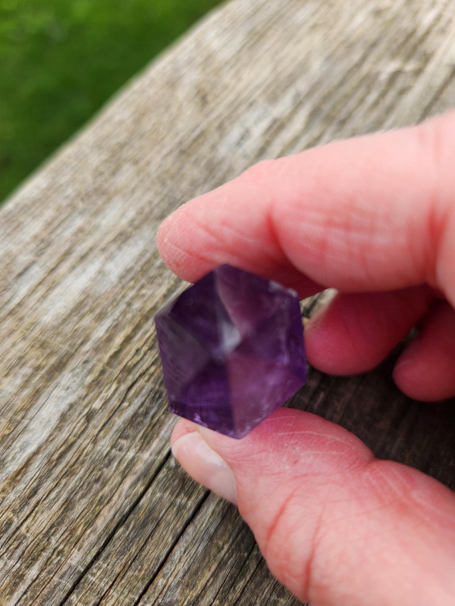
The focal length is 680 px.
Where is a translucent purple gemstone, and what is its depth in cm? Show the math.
Pixel: (231, 349)
Edges: (216, 431), (246, 272)
Size in the image = √((246 − 216)² + (431 − 272)²) = 162 px
Real size ≈ 2.5 cm
Distance from the camera = focal length × real size / size in the image = 680 × 2.5 / 162 = 10.5 cm
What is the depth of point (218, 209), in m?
0.12
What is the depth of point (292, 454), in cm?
11.4
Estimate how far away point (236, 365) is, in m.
0.10
